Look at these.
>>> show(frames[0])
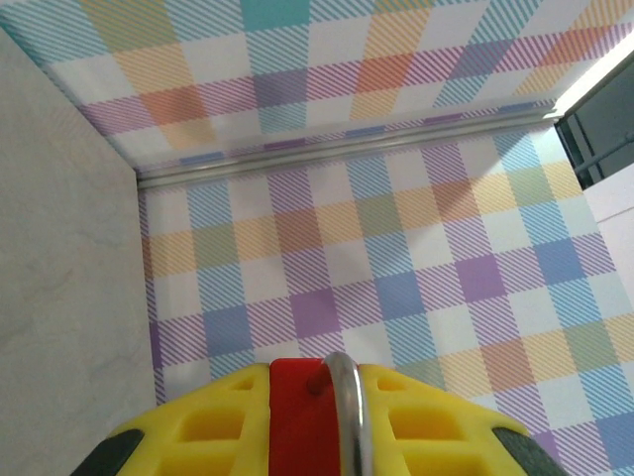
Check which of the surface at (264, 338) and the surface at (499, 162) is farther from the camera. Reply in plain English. That's the surface at (499, 162).
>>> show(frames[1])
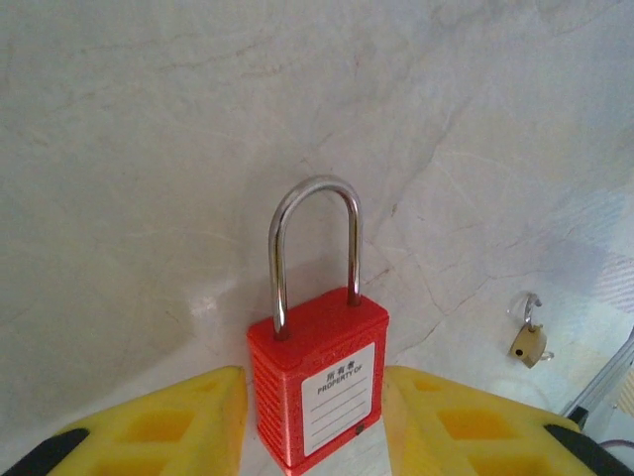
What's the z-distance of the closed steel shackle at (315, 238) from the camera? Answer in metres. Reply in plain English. Maybe 0.116m.
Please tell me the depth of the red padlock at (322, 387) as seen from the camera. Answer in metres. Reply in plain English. 0.108m or so.
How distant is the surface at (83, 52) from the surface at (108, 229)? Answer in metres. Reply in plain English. I'd say 0.033m.
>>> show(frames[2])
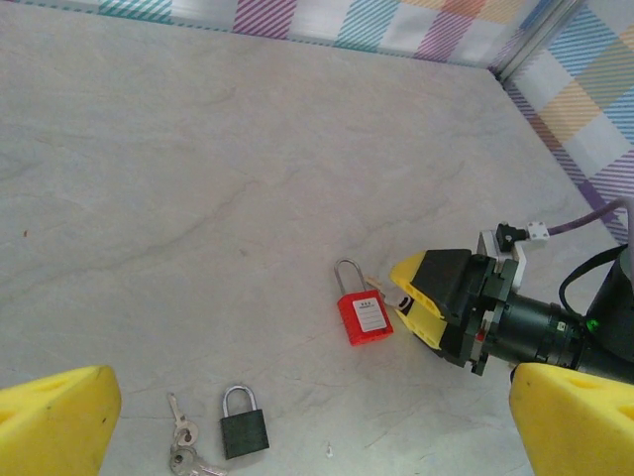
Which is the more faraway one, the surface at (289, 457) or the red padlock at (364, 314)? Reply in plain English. I think the red padlock at (364, 314).
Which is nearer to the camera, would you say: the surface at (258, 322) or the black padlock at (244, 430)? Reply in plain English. That would be the black padlock at (244, 430).
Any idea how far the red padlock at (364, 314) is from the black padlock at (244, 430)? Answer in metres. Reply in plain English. ~0.144m
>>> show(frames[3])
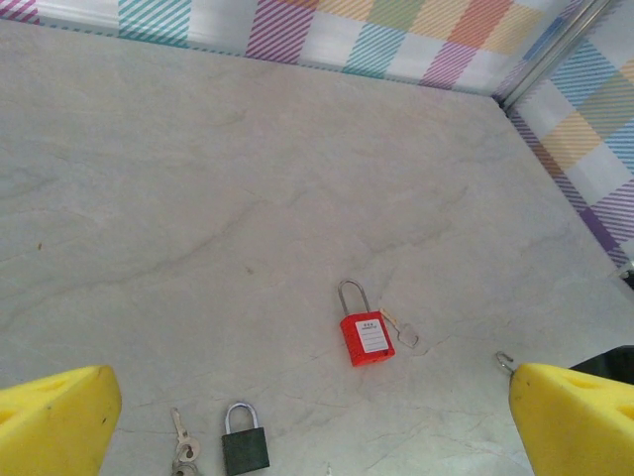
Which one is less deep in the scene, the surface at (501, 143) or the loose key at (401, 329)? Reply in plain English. The nearer one is the loose key at (401, 329).
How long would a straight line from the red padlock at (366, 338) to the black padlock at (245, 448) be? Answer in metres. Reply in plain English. It's about 0.141m.
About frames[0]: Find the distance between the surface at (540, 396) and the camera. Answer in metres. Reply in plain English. Depth: 0.750m.
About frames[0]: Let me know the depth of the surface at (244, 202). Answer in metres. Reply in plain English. The surface at (244, 202) sits about 0.839m away.
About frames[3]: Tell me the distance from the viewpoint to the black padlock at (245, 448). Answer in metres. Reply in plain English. Its depth is about 0.287m.
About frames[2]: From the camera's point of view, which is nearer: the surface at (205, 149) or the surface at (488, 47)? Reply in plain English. The surface at (205, 149) is nearer.
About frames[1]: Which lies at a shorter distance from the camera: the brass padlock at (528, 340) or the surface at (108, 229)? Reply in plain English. Closer: the surface at (108, 229)
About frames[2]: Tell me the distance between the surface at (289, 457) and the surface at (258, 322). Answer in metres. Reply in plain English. Best guess: 0.109m.
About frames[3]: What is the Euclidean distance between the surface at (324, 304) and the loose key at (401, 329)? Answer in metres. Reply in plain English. approx 0.089m
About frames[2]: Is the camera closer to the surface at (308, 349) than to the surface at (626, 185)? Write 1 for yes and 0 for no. 1
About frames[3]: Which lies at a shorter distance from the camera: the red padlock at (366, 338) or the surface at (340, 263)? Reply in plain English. Closer: the red padlock at (366, 338)
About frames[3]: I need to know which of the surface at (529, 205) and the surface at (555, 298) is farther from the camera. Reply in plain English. The surface at (529, 205) lies farther out.
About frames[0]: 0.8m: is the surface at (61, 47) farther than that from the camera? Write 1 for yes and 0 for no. 0
